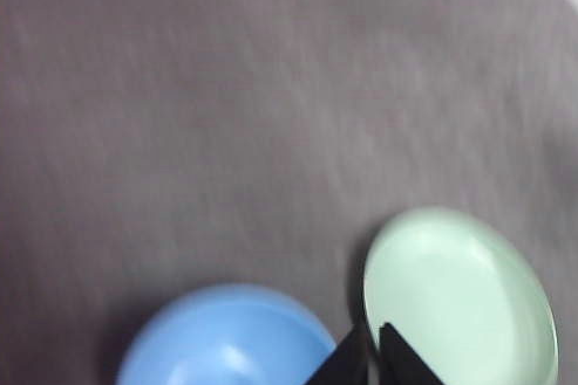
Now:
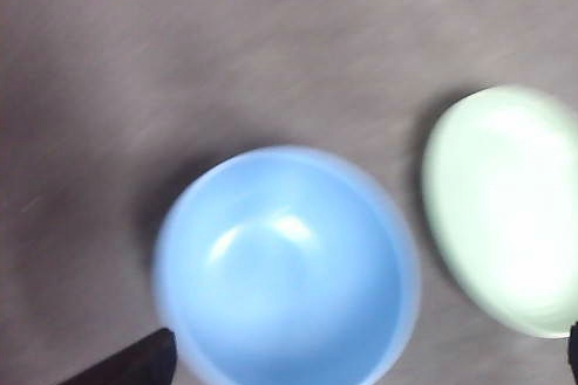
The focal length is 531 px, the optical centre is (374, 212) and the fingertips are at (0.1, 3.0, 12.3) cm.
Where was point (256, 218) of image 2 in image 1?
[204, 358]
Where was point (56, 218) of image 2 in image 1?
[29, 374]
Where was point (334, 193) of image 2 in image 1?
[274, 325]
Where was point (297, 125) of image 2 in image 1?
[242, 266]
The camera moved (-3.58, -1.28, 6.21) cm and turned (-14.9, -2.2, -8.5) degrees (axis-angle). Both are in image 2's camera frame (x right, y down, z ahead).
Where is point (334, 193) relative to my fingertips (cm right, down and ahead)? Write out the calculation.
In image 1: (274, 325)
Lens distortion: small
With the camera's turn undone = (274, 325) rotated by (14.9, 2.2, 8.5) degrees = (291, 171)
Disparity in x = 291 - 334 = -43 px
Pixels from centre = 291 - 374 = -83 px
Depth = (focal length * move right - pixels from centre * move ahead) / disparity = (531 * (-3.58) - (-83) * 6.21) / (-43) = (-1900.98 - (-515.43)) / (-43) = -1385.55 / (-43) = 32.2 cm
Right of the camera = (x - centre x) * depth / focal length = (334 - 374) * 32.2 / 531 = -2.4 cm
Down from the camera = (y - centre y) * depth / focal length = (193 - 212) * 32.2 / 531 = -1.2 cm
From the fingertips = (right, down, depth) - fingertips = (-2.4, -1.2, 32.2) - (0.1, 3.0, 12.3) = (-2.5, -4.2, 19.9) cm
Between the fingers? no
